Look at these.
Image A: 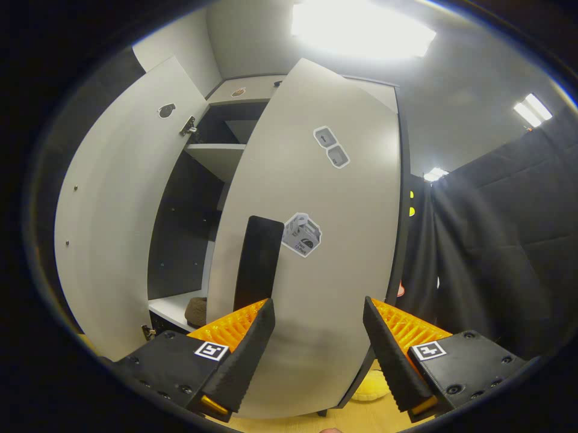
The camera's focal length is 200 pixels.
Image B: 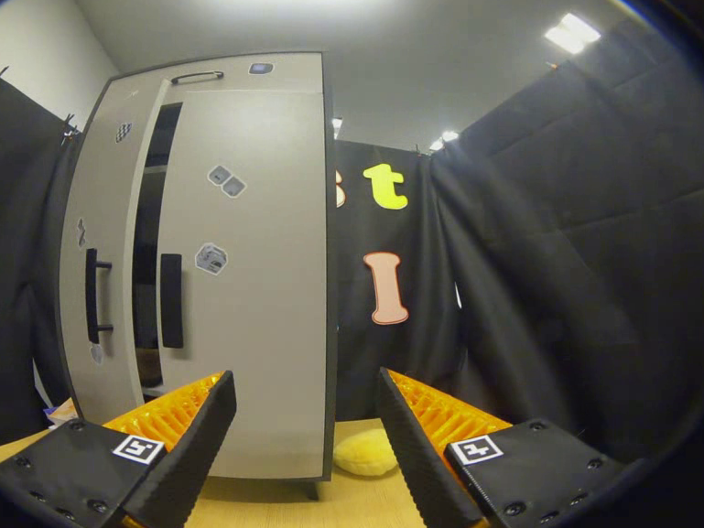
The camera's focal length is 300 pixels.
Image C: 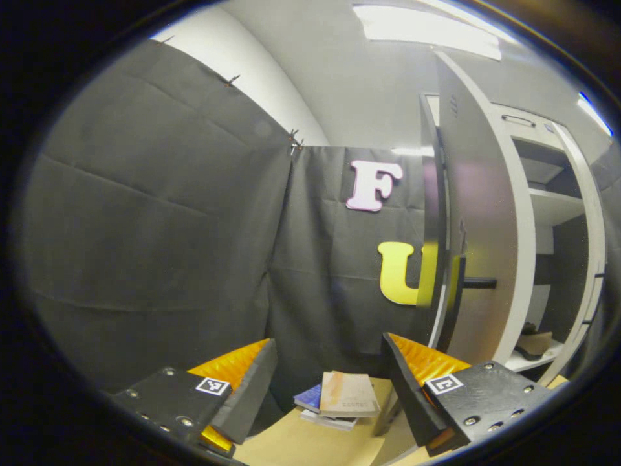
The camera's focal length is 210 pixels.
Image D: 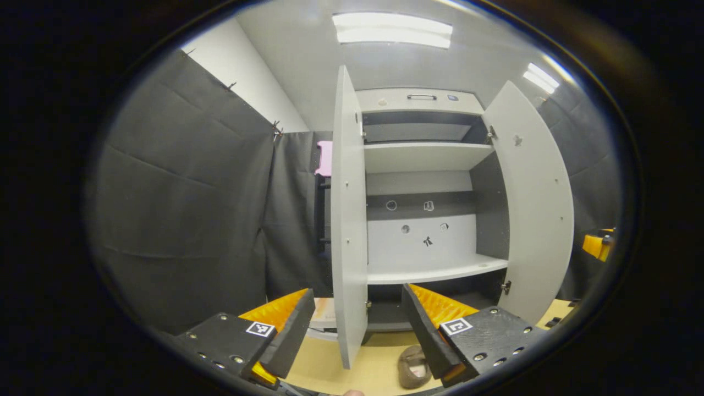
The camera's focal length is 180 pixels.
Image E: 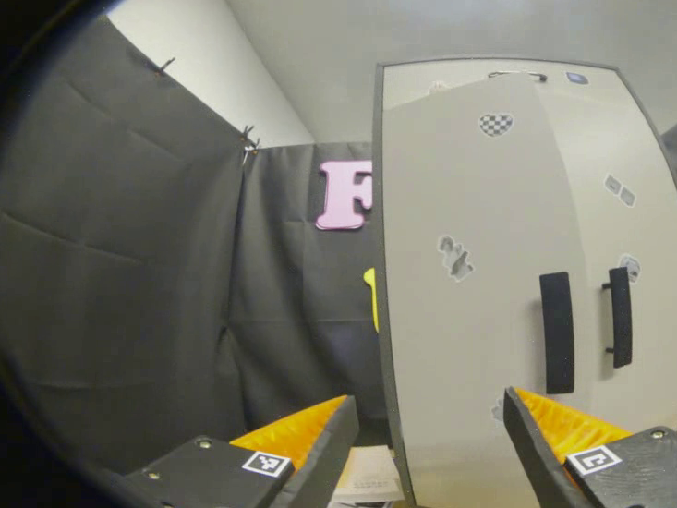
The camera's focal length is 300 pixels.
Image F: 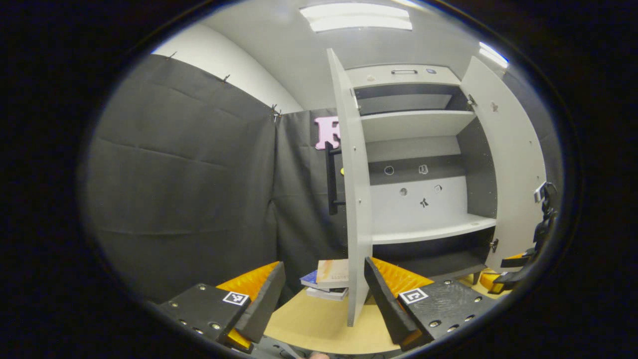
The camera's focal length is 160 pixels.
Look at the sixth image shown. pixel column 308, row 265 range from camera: 107.8 centimeters
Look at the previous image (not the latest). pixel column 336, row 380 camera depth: 84.5 centimeters
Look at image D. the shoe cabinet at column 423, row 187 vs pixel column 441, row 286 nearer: pixel column 441, row 286
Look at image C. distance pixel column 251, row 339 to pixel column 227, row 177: 85.8 centimeters
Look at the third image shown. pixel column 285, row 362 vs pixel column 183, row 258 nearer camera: pixel column 183, row 258
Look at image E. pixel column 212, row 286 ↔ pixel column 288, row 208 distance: 37.7 centimeters
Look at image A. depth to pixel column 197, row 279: 58.3 centimeters
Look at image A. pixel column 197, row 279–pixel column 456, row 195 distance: 143.6 centimeters
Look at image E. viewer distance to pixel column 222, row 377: 81.3 centimeters
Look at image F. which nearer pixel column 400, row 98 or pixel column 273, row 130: pixel column 400, row 98
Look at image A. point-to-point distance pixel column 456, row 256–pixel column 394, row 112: 97.7 centimeters
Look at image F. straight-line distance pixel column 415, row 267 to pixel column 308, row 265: 82.0 centimeters
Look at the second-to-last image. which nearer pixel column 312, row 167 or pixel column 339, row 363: pixel column 339, row 363
